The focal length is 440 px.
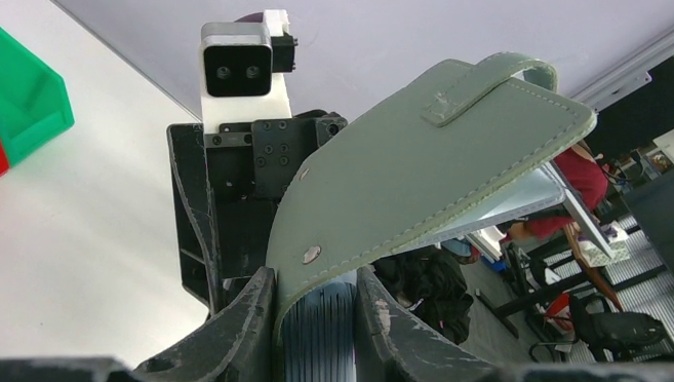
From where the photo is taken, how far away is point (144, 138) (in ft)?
2.34

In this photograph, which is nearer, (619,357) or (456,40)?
(456,40)

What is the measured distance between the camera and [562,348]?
13.379ft

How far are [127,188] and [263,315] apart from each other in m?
0.61

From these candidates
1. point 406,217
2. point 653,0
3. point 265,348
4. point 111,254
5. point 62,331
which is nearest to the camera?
point 265,348

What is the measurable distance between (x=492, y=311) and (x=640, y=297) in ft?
4.56

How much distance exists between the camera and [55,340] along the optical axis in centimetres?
45.3

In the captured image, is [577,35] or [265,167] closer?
[265,167]

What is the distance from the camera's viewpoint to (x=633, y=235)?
4164mm

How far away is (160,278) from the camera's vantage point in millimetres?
589

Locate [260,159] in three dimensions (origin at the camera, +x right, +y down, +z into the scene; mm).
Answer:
(-49, -19, 280)

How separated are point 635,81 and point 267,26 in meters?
0.89

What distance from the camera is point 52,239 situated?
1.677 ft

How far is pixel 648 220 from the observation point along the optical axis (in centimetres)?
409.7

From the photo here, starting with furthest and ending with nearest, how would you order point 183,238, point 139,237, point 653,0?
point 653,0
point 139,237
point 183,238

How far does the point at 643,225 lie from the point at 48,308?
4.78m

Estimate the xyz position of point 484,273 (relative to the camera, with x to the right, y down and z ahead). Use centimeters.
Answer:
(130.4, 73.5, 394.0)

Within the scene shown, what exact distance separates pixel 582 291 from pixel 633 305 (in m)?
0.48

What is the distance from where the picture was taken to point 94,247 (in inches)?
21.44

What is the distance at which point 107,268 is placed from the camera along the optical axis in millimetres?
540

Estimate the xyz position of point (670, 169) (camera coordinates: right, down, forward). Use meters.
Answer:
(3.102, -0.191, 4.225)

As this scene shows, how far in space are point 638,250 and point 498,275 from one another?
1.26 meters

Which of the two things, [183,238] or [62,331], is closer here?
[183,238]
